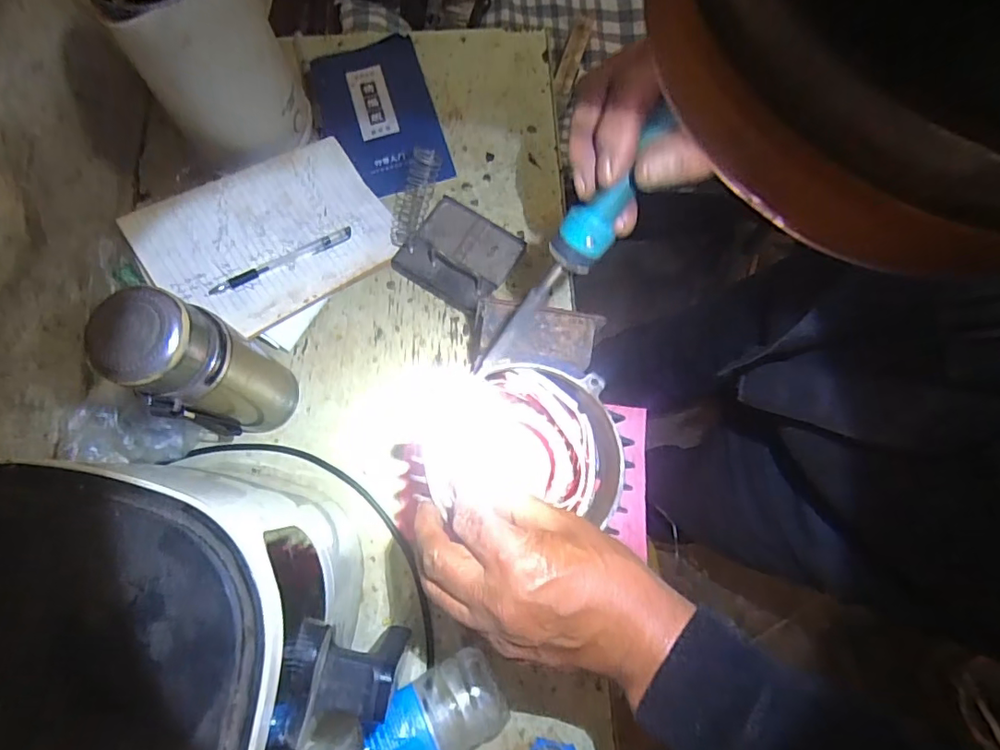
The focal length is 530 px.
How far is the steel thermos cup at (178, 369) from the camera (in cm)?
43.3
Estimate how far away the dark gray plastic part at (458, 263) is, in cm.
57.0
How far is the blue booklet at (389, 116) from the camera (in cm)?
63.2
